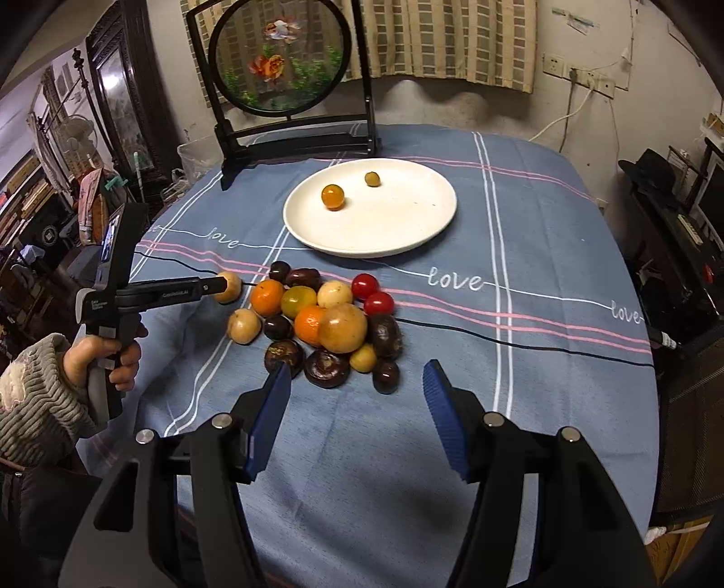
depth from camera for the surface at x=293, y=310
Reply in plain English. I'd say 29.0 centimeters.
distance from camera to the surface at x=251, y=174? Reply in plain English. Close to 55.2 centimeters.
What's the camera depth reading for the surface at x=541, y=270? Reply in plain English. That's 29.6 centimeters.
